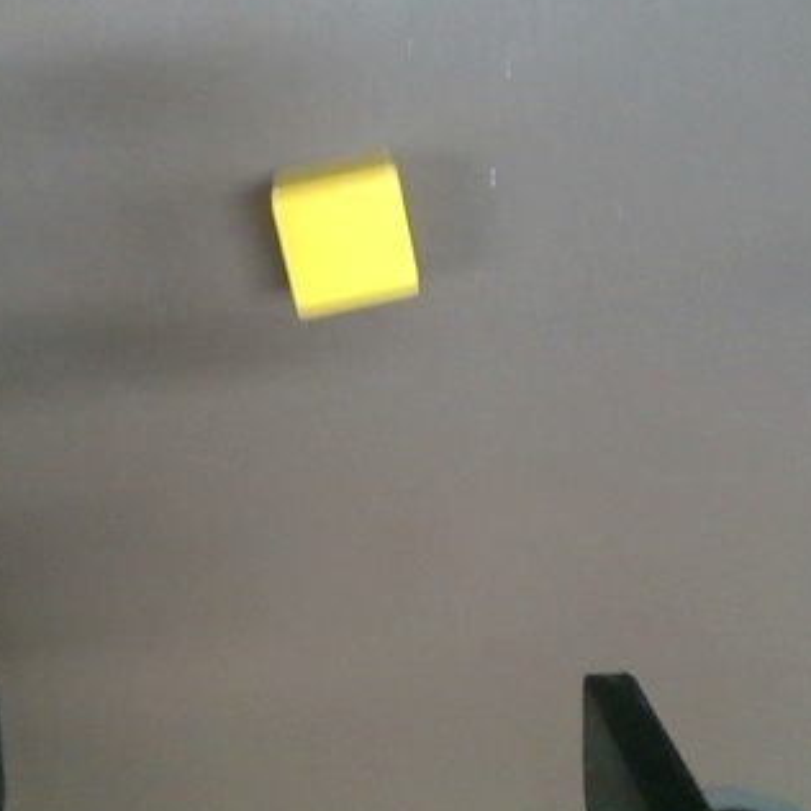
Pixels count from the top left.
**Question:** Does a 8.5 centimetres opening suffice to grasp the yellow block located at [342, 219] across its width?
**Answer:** Yes

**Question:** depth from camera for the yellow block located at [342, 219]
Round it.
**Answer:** 39 centimetres

